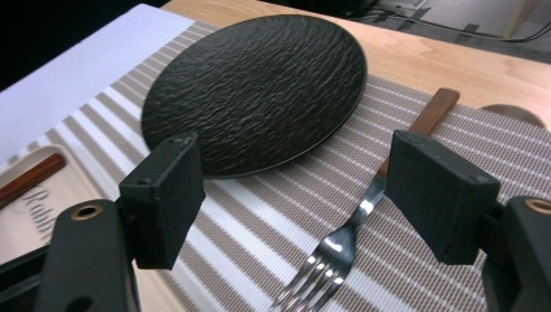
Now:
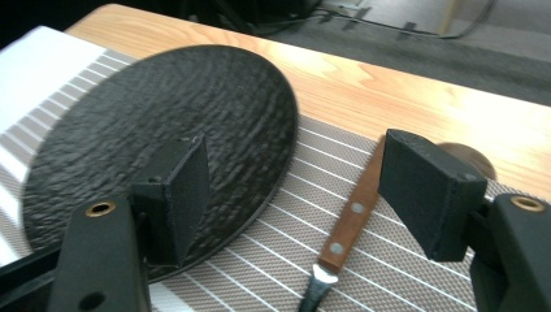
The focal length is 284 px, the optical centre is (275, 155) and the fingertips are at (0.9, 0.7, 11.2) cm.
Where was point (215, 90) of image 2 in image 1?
[292, 51]
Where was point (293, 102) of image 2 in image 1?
[362, 57]
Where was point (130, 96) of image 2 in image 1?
[219, 54]
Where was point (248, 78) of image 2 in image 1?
[322, 41]
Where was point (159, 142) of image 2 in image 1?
[243, 88]
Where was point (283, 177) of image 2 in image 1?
[349, 117]
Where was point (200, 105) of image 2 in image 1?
[279, 62]
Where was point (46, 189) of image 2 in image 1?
[157, 115]
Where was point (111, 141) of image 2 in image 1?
[205, 86]
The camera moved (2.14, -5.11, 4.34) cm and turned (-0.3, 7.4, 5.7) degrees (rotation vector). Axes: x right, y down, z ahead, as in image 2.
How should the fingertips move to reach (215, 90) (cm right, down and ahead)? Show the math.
In image 1: (292, 51)
Lens distortion: small
With the camera's turn undone = (292, 51) rotated by (0.3, -7.4, -5.7) degrees = (245, 50)
Shift in y = 50 - 90 = -40 px
Pixels from centre = 50 - 155 = -105 px
Depth = (focal length * move down - pixels from centre * move ahead) / shift = (284 * (-5.11) - (-105) * 4.34) / (-40) = (-1451.24 - (-455.7)) / (-40) = -995.54 / (-40) = 24.9 cm
Right of the camera = (x - centre x) * depth / focal length = (215 - 275) * 24.9 / 284 = -5.3 cm
Down from the camera = (y - centre y) * depth / focal length = (90 - 155) * 24.9 / 284 = -5.7 cm
From the fingertips = (right, down, depth) - fingertips = (-5.3, -5.7, 24.9) - (0.9, 0.7, 11.2) = (-6.2, -6.4, 13.7) cm
If I closed now, would that point be between the fingertips? no
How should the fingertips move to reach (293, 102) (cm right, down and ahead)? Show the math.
In image 1: (362, 57)
Lens distortion: small
With the camera's turn undone = (362, 57) rotated by (0.3, -7.4, -5.7) degrees = (314, 52)
Shift in y = 52 - 102 = -50 px
Pixels from centre = 52 - 155 = -103 px
Depth = (focal length * move down - pixels from centre * move ahead) / shift = (284 * (-5.11) - (-103) * 4.34) / (-50) = (-1451.24 - (-447.02)) / (-50) = -1004.22 / (-50) = 20.1 cm
Right of the camera = (x - centre x) * depth / focal length = (293 - 275) * 20.1 / 284 = 1.3 cm
Down from the camera = (y - centre y) * depth / focal length = (102 - 155) * 20.1 / 284 = -3.8 cm
From the fingertips = (right, down, depth) - fingertips = (1.3, -3.8, 20.1) - (0.9, 0.7, 11.2) = (0.4, -4.5, 8.9) cm
If I closed now, would that point be between the fingertips? no
